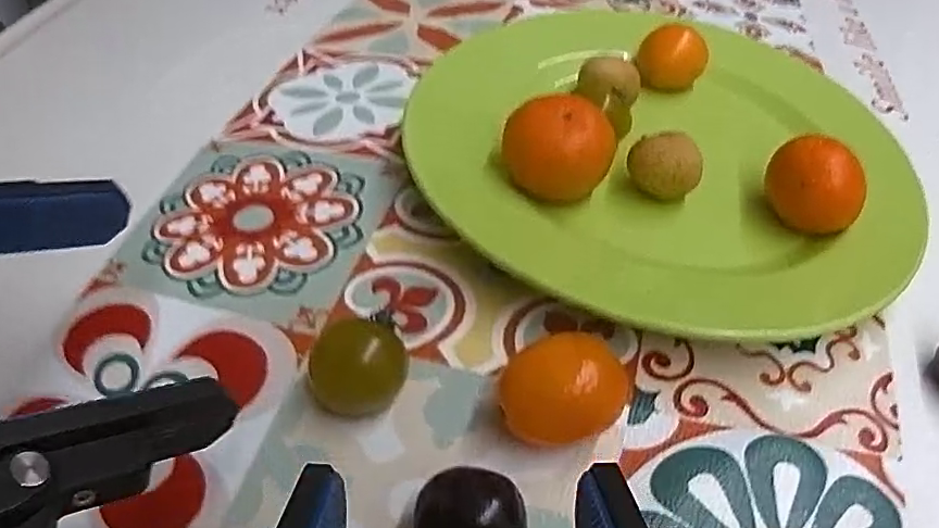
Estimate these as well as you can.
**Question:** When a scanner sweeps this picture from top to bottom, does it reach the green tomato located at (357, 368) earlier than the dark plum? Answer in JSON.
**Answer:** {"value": "yes"}

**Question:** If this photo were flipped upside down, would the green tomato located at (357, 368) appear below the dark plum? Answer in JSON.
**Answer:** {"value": "yes"}

